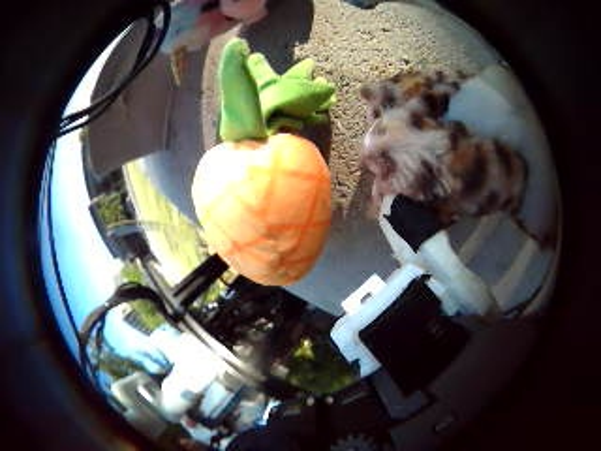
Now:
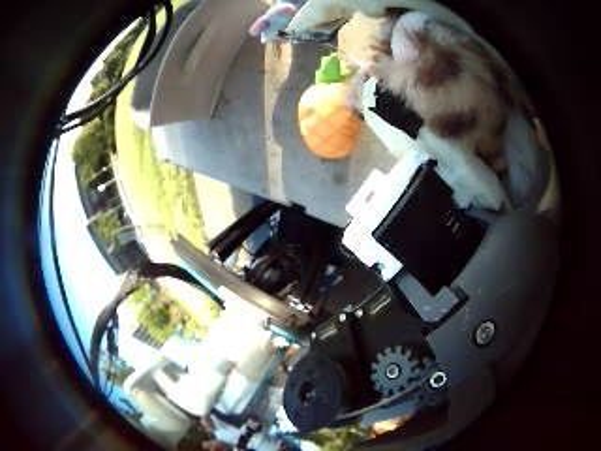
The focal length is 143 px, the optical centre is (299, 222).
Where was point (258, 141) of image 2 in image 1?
hidden
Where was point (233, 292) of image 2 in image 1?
[198, 339]
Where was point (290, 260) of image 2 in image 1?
[263, 301]
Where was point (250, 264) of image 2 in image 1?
[225, 294]
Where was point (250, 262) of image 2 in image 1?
[225, 292]
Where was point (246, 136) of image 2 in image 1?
hidden
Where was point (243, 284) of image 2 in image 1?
[204, 335]
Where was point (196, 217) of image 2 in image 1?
[190, 217]
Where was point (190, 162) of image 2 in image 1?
[161, 187]
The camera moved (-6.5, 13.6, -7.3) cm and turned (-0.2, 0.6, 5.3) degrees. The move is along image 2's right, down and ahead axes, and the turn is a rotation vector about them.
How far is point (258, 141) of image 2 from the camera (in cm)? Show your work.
Match in image 1: hidden, so can't triangulate
Estimated depth ~ 27.1 cm
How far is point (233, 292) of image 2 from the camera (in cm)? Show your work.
Match in image 1: (198, 339)
Lens distortion: too large to triangulate
Estimated depth ~ 28.5 cm
